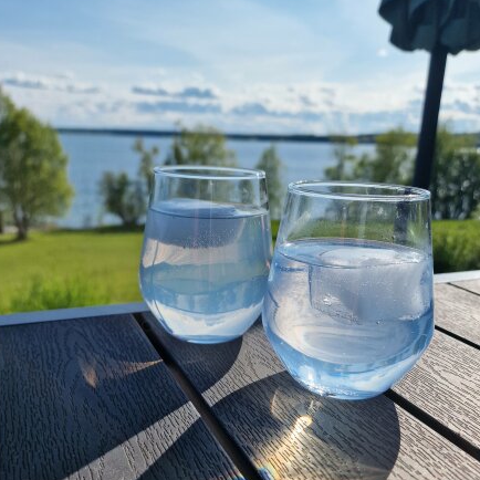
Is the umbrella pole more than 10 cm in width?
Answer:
No
